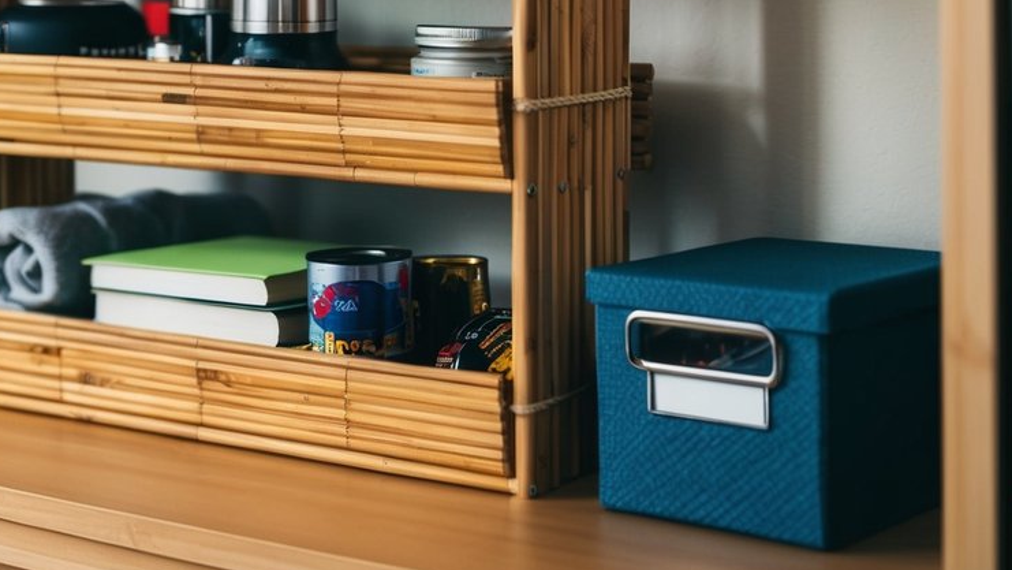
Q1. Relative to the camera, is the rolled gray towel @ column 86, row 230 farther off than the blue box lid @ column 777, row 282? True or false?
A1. True

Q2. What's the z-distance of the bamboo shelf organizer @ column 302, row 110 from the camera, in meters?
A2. About 1.525 meters

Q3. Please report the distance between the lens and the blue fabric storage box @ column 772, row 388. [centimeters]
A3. About 138.1 centimeters

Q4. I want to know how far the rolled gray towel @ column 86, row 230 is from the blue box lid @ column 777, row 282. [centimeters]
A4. About 46.5 centimeters

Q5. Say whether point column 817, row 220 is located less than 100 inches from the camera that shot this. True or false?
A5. True

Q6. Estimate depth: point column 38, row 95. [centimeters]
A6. About 163.3 centimeters

